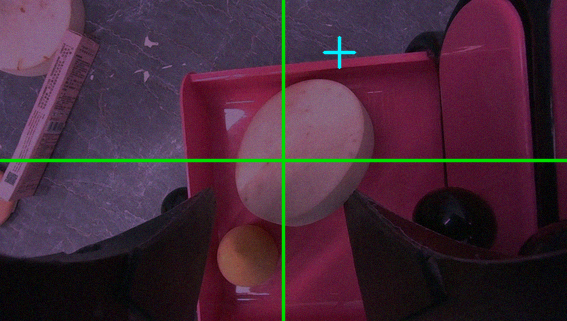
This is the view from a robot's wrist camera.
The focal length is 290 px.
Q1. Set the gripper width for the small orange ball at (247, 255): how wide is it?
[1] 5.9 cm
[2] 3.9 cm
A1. 2

